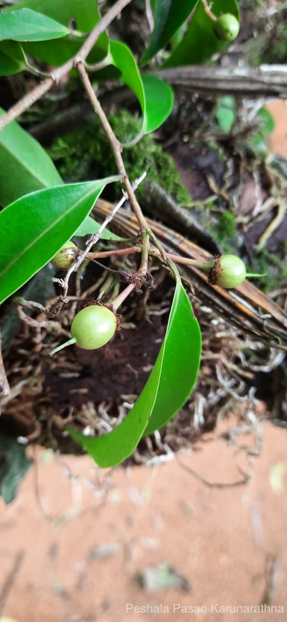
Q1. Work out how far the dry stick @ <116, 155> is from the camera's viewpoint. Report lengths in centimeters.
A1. 16cm

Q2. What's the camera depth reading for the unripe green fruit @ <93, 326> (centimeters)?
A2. 12cm

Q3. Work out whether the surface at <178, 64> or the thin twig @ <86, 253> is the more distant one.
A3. the surface at <178, 64>

